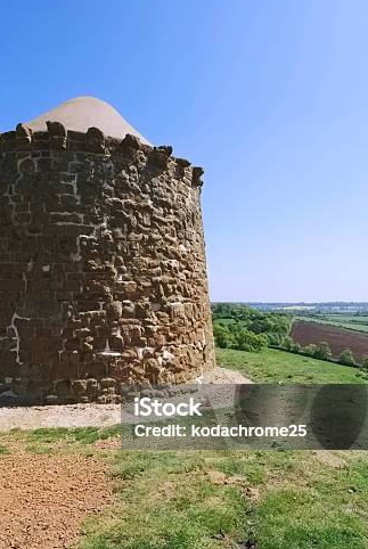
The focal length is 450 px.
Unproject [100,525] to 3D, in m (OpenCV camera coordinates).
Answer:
(-0.96, 2.91, 5.03)

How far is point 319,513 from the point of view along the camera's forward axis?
5.56 metres

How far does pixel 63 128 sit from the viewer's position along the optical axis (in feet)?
34.0

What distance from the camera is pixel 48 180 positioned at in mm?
10345

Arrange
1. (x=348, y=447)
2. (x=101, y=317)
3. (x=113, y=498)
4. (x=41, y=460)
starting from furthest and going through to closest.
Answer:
(x=101, y=317)
(x=348, y=447)
(x=41, y=460)
(x=113, y=498)

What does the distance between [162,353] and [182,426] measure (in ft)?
8.15

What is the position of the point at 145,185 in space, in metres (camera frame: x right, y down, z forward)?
(-0.97, -2.20, 11.25)

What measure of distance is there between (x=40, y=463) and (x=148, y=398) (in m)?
3.99

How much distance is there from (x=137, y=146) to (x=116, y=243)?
8.07ft

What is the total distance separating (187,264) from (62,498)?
7.42 metres

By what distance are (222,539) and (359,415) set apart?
658 cm

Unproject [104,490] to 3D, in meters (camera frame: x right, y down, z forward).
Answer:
(-1.08, 2.92, 5.89)

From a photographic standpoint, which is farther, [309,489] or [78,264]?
[78,264]

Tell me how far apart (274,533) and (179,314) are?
6840 millimetres

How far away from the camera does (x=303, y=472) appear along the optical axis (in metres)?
6.86

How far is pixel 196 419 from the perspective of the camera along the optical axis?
9122 millimetres

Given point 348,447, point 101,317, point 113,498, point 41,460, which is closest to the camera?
point 113,498

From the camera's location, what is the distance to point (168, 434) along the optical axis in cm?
832

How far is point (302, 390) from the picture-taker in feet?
40.6

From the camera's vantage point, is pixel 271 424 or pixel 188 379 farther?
pixel 188 379

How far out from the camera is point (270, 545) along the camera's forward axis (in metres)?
4.79

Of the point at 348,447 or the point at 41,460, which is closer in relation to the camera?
the point at 41,460

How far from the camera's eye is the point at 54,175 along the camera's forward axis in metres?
10.4
